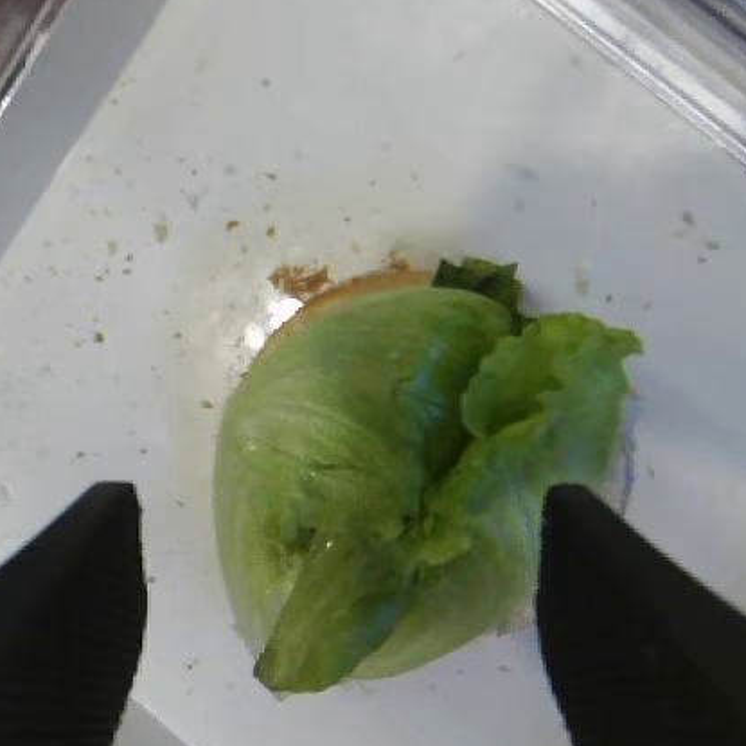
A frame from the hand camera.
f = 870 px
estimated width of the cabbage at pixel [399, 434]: 9.6 cm
